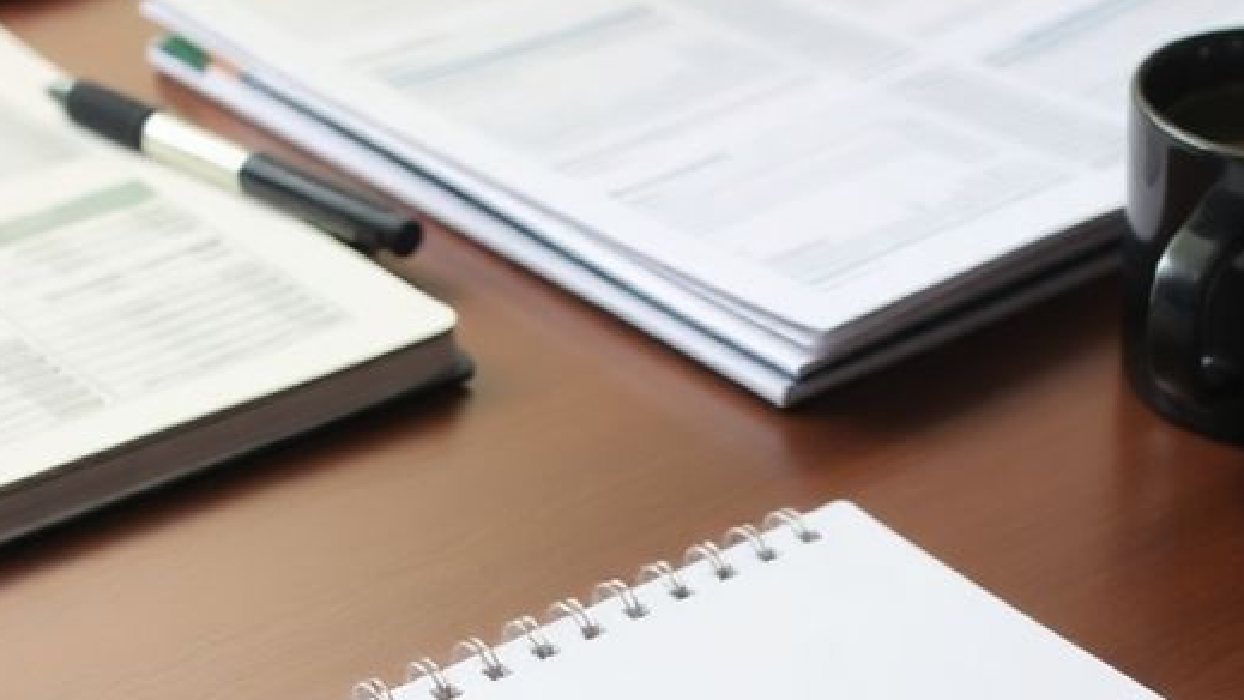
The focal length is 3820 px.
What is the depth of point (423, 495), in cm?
92.8
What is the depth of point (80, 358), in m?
0.948
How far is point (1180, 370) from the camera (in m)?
0.934
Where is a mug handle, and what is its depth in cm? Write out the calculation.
Pixel: (1194, 288)
Opposite edges: (1175, 375), (1221, 188)
Size in pixels = sqrt((1221 - 1175)^2 + (375 - 188)^2) = 193 px
Real size ≈ 4.5 cm
Distance from the camera = focal length * real size / size in pixels = 3820 * 4.5 / 193 = 89.1 cm
